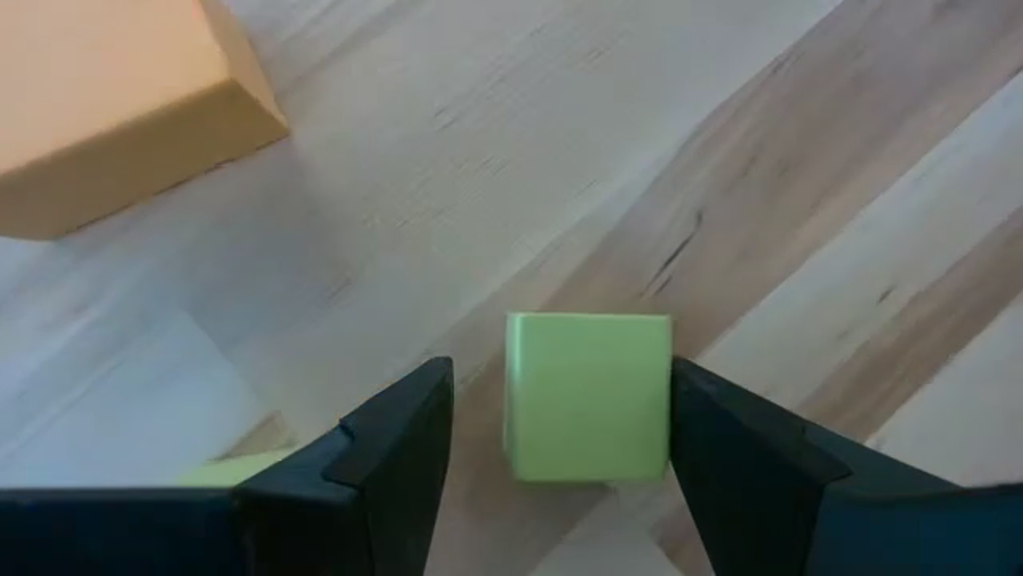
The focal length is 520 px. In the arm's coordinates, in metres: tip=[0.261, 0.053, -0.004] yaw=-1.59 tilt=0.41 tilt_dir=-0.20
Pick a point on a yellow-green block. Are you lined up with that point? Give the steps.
Yellow-green block: at (587, 397)
Going straight down, the gripper lands at: (562, 383)
Offset right in the image ~ 0.002 m
Offset up in the image ~ -0.001 m
Image right, in the arm's axes = (cos(yaw), sin(yaw)) = (cos(-1.59), sin(-1.59)) = (-0.019, -1.000)
Image up, in the arm's axes = (-sin(yaw), cos(yaw)) = (1.000, -0.019)
Move = offset right * image right + offset up * image up = 0.002 * (-0.019, -1.000) + (-0.001) * (1.000, -0.019) = (-0.001, -0.002) m
Target = tip + move = (0.261, 0.053) + (-0.001, -0.002) = (0.260, 0.051) m
Length of the move = sqrt((-0.001)**2 + (-0.002)**2) = 0.002 m
Lined up (within 0.02 m)? 0.002 < 0.02, so yes
